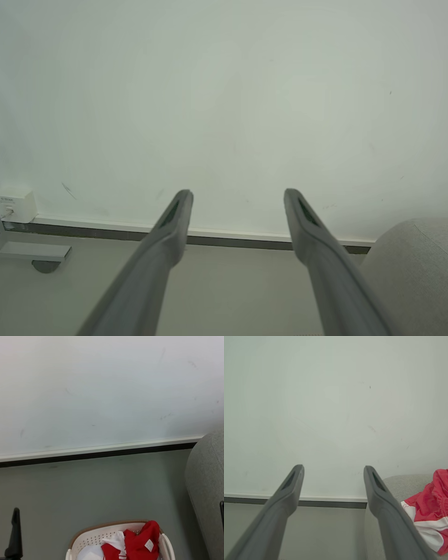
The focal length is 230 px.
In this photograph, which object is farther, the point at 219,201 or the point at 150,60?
the point at 219,201

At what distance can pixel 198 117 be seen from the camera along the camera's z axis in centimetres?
61.8

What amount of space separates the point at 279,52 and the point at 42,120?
633mm

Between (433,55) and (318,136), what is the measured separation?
36.8 cm

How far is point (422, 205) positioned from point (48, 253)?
1.23m

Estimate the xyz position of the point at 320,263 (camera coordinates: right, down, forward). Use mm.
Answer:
(31, 31, 70)

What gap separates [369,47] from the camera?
568 mm

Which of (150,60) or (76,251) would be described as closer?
(150,60)

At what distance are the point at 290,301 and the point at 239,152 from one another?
1.539 feet

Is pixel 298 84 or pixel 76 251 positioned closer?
pixel 298 84

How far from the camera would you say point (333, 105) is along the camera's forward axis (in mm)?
625

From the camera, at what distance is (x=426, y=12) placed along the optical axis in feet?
1.76

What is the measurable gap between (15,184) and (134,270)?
837 mm

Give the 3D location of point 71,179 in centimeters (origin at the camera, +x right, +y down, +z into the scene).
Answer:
(-44.7, 3.4, 66.9)

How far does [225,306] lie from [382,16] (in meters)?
0.85

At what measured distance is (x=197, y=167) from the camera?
67.8cm

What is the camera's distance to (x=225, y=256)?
2.556 ft

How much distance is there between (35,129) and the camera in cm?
60.5

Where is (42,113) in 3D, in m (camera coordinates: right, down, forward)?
(-0.465, -0.141, 0.589)

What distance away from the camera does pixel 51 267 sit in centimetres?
60.7

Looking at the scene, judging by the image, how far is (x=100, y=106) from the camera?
0.59 metres
